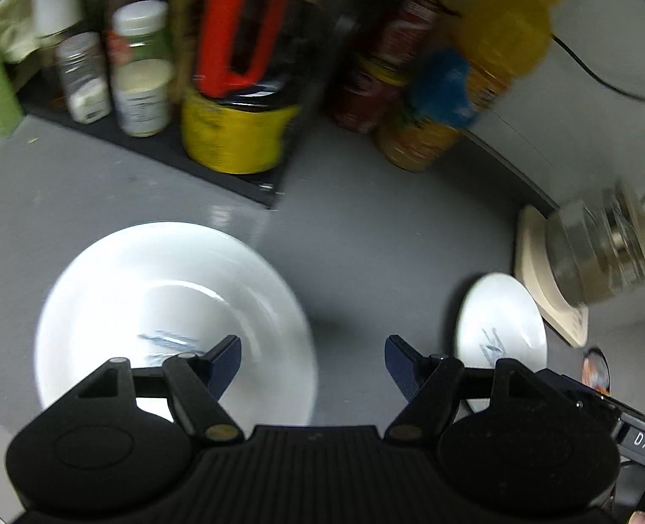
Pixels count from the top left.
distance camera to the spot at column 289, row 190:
29.3 cm
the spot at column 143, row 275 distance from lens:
20.8 cm
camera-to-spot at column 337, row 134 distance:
33.8 cm
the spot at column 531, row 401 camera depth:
6.3 cm
